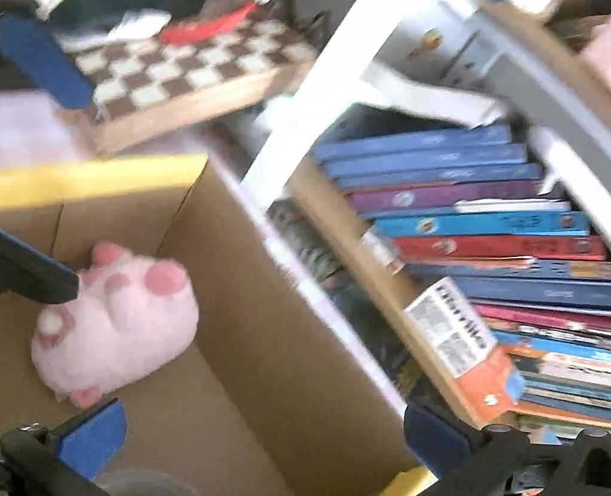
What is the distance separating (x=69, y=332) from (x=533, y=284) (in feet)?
1.325

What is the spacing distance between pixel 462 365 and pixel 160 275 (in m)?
0.302

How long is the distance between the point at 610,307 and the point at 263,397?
33.6 cm

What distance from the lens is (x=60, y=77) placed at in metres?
0.153

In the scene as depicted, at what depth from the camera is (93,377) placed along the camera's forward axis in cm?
21.8

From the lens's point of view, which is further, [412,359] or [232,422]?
[412,359]

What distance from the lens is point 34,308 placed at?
262 mm

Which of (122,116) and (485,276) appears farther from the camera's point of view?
(485,276)

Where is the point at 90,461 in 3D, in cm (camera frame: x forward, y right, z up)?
(9.5, -5.5, -5.4)

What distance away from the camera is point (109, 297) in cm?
22.9

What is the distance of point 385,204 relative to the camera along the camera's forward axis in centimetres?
49.4

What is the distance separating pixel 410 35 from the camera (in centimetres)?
46.5

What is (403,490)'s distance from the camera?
0.191 m

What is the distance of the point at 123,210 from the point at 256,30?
33.9 centimetres

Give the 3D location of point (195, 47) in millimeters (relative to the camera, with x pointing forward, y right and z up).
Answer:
(458, -118, 230)

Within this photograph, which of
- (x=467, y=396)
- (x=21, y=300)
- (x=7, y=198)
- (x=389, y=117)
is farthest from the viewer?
(x=389, y=117)

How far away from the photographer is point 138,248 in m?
0.311

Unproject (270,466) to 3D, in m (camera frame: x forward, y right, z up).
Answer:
(0.282, -0.022, -0.151)

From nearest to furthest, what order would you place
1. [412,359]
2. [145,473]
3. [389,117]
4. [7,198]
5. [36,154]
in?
1. [7,198]
2. [145,473]
3. [36,154]
4. [389,117]
5. [412,359]

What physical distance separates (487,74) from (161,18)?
17.48 inches

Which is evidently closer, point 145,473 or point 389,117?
point 145,473

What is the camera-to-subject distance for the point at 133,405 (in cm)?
25.9
